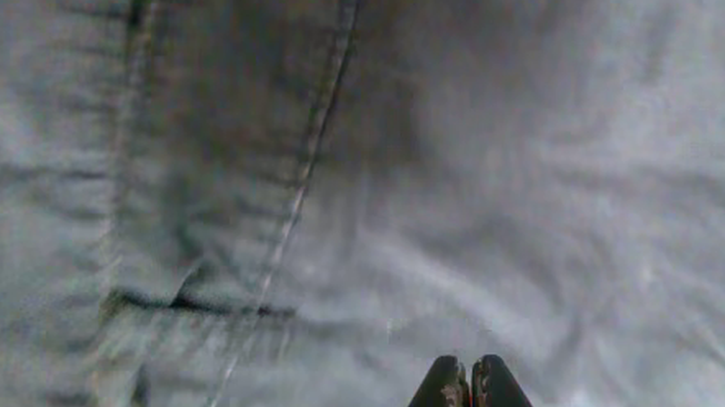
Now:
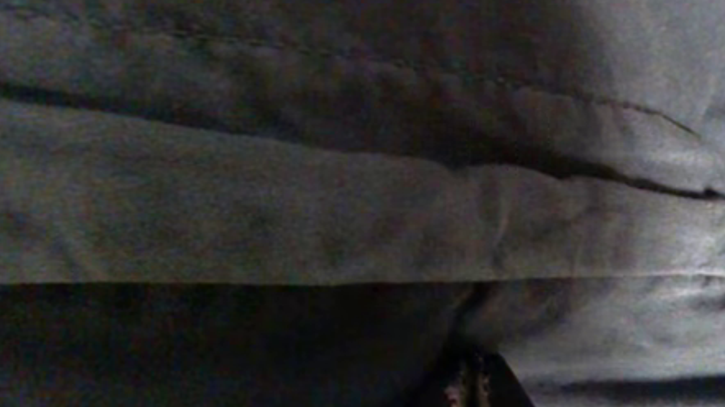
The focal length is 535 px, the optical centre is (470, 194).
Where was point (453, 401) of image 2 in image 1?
on the gripper
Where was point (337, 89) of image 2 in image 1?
out of view
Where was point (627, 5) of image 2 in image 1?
out of view
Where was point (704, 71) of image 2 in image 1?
out of view
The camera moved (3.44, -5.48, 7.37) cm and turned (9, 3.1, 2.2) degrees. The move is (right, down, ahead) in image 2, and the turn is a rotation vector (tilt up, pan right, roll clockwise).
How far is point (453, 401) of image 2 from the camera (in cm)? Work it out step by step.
Match in image 1: it moves with the camera, so can't triangulate
Estimated depth ≈ 8.0 cm
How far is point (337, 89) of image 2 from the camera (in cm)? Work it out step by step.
Match in image 1: out of view, so can't triangulate
Estimated depth ≈ 8.6 cm
